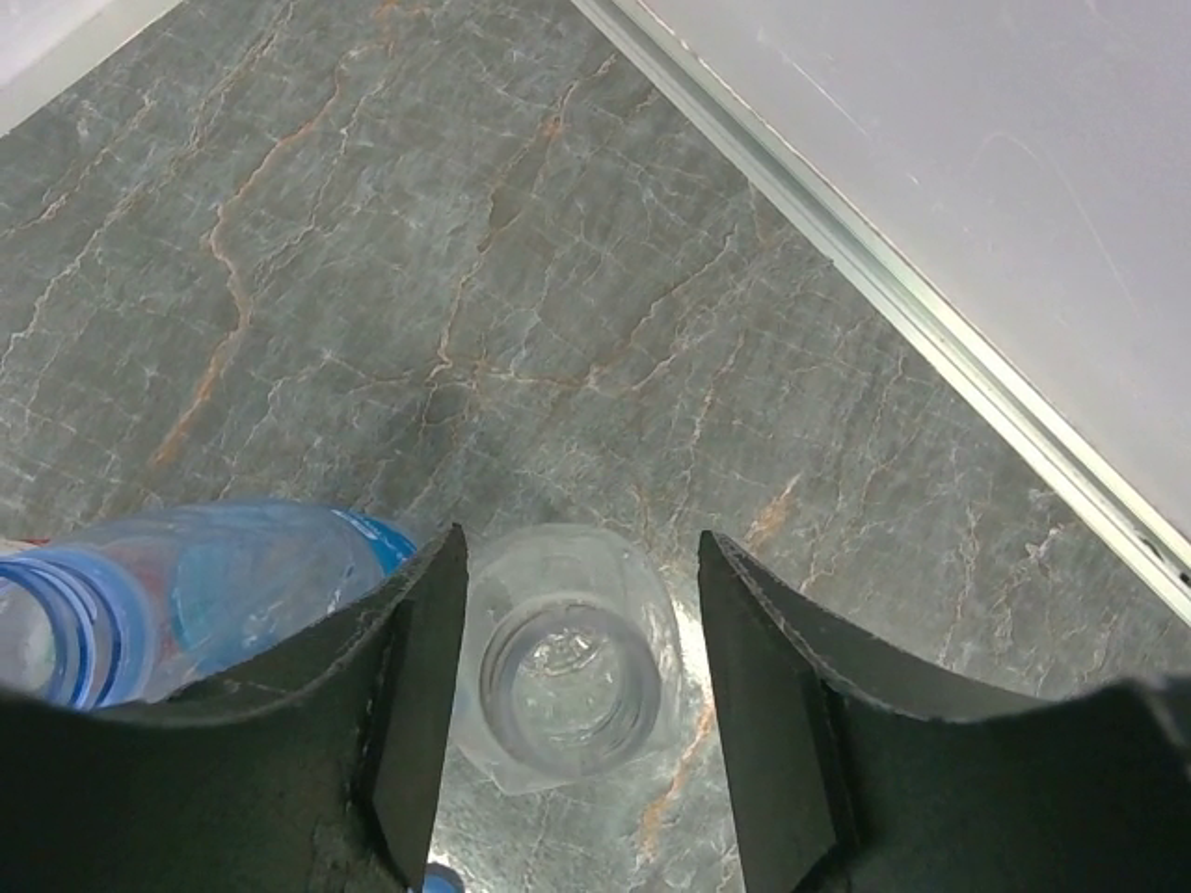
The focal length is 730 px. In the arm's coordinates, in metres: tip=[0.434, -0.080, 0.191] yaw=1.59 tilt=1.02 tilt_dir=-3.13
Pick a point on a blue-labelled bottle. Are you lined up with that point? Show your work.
Blue-labelled bottle: pixel (138, 605)
Spot straight below the gripper: (580, 558)
Error right in the picture ≈ -0.072 m
Error up in the picture ≈ -0.009 m
Picture right, in the arm's axes = (cos(yaw), sin(yaw)) = (cos(1.59), sin(1.59)) = (-0.019, 1.000)
Picture up, in the arm's axes = (-sin(yaw), cos(yaw)) = (-1.000, -0.019)
Move = error right × picture right + error up × picture up = -0.072 × (-0.019, 1.000) + (-0.009) × (-1.000, -0.019) = (0.010, -0.072) m
New position = tip + move = (0.434, -0.080) + (0.010, -0.072) = (0.444, -0.152) m
Distance to move = √(0.010² + (-0.072)²) = 0.073 m
Lined up (within 0.02 m)? 0.073 ≥ 0.02, so no
